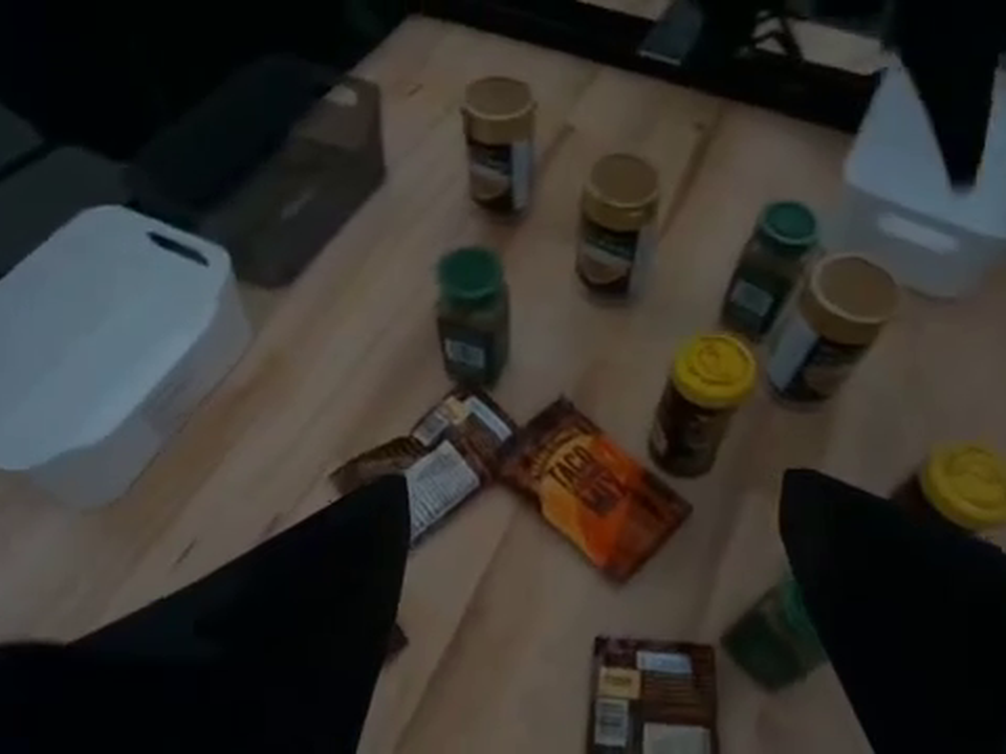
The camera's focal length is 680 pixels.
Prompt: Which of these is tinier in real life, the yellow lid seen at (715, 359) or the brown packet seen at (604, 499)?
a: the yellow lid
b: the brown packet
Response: a

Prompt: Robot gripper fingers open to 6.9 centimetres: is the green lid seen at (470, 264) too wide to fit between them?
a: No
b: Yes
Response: a

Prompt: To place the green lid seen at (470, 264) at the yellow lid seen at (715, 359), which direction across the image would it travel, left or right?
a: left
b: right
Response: b

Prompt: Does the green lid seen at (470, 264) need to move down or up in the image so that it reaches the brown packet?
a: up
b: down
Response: b

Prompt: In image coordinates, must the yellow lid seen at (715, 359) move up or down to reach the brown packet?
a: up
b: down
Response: b

